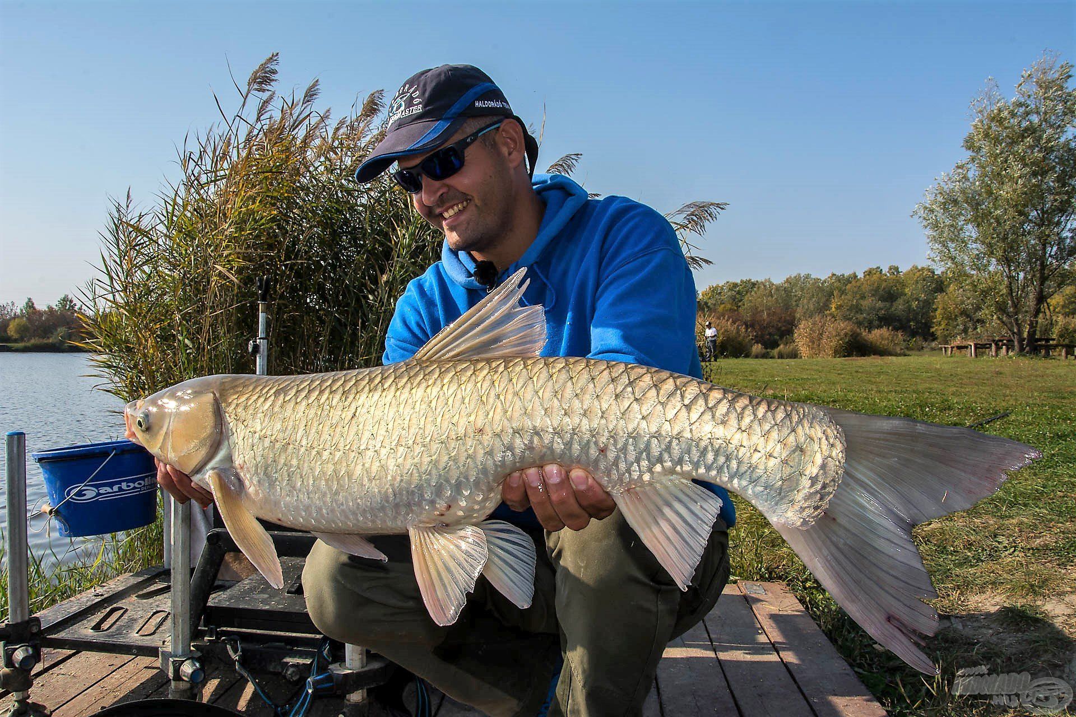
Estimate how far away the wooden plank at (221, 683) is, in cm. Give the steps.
Edge pixels: (204, 682), (251, 694)
Actual size ≈ 16.9 cm
Apparent size = sqrt((251 - 204)^2 + (694 - 682)^2) = 49 px
Focal length ≈ 710 px
Depth = focal length * actual size / apparent size = 710 * 16.9 / 49 = 244.9 cm
